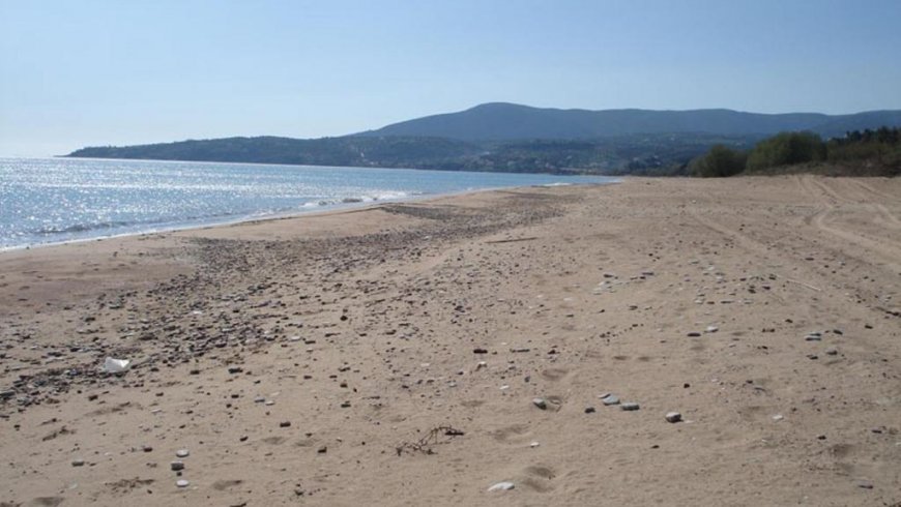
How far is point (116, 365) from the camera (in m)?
7.504
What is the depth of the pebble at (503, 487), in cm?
414.3
